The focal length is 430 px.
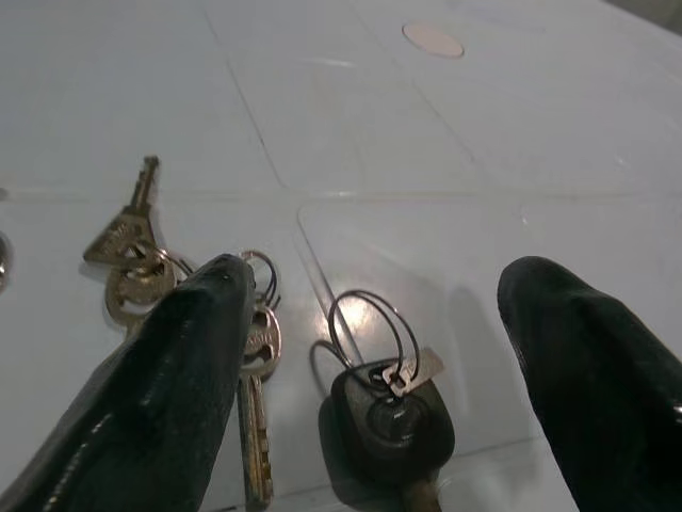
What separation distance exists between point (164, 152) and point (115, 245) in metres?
0.050

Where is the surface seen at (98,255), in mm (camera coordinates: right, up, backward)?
(-75, -2, -133)

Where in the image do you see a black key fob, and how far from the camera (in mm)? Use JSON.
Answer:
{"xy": [388, 421], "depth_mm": 115}

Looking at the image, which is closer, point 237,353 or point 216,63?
point 237,353

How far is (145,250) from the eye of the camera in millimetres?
137

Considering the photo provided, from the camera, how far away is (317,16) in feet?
0.946

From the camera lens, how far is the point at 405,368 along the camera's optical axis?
0.424 feet

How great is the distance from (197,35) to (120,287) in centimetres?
16.4

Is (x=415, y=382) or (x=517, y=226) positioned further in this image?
(x=517, y=226)

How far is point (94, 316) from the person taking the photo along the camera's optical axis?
0.123 meters

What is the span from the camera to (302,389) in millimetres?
124

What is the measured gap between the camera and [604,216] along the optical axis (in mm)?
226

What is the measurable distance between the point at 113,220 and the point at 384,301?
0.095 metres

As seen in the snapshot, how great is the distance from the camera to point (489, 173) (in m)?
0.222

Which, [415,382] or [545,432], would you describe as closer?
[545,432]

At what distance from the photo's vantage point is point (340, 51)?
0.265 metres

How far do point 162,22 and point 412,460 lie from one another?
24.3 cm

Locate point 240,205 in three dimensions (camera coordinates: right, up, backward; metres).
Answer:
(-0.038, 0.017, -0.163)
